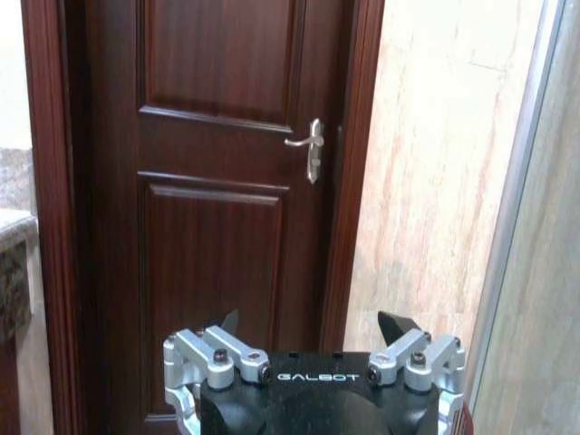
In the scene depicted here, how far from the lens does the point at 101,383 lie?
3.153ft

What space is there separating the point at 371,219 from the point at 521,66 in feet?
1.926

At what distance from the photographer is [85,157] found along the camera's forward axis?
79.0cm

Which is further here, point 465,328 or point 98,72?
point 465,328

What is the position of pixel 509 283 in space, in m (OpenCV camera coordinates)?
(0.718, 0.152, 0.989)

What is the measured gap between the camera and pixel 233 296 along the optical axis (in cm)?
99.4

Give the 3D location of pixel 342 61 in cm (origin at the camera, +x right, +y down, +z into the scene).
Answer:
(13.6, -36.0, 87.4)

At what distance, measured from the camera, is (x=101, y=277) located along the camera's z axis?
0.897 meters

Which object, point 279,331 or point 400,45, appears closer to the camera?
point 400,45

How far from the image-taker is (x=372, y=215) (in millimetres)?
915

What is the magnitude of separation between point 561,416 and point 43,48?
1910 millimetres

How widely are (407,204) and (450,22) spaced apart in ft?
1.349

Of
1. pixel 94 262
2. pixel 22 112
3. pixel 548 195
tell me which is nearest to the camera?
pixel 22 112

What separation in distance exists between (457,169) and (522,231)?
27.8cm

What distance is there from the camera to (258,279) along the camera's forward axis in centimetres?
99.6

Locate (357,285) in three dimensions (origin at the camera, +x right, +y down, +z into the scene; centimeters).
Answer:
(19.8, 15.3, 95.1)

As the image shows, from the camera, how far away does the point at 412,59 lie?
848 mm

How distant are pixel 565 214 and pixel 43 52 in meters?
1.559

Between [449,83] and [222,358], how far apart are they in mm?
960

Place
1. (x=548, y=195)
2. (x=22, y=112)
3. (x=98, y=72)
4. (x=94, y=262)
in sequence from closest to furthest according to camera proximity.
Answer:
(x=22, y=112)
(x=98, y=72)
(x=94, y=262)
(x=548, y=195)

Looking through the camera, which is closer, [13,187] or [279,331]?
[13,187]

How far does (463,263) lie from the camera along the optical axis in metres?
1.000

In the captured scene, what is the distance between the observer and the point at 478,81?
89.6 cm
